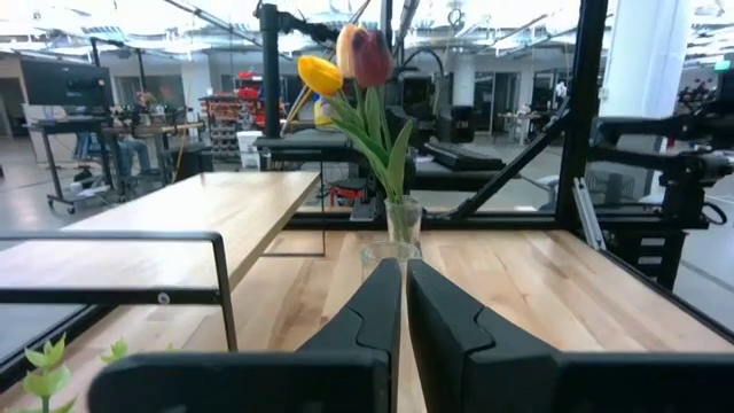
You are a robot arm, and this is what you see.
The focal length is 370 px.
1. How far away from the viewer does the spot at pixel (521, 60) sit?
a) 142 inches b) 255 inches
a)
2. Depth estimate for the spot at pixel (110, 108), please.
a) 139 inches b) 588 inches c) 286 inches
a)
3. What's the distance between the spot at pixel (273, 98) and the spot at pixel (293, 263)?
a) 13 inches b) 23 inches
b)
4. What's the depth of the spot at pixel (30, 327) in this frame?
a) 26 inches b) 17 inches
b)
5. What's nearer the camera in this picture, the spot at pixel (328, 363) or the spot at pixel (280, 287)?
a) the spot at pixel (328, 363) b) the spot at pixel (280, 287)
a)
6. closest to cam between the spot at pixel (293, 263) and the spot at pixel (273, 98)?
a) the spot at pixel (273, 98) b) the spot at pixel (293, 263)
b)
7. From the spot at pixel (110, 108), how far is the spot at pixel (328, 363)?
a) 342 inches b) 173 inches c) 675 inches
b)
